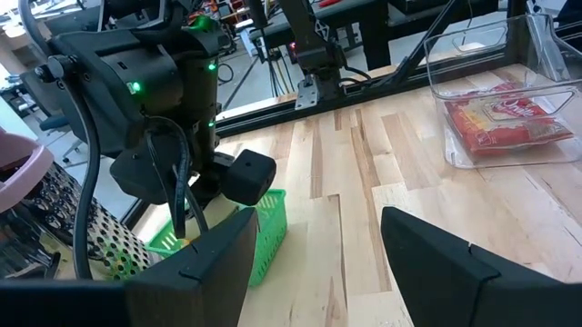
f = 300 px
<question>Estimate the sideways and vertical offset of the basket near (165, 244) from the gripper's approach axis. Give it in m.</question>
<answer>left 0.171m, down 0.161m</answer>
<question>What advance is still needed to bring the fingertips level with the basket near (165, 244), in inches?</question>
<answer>8.4in</answer>
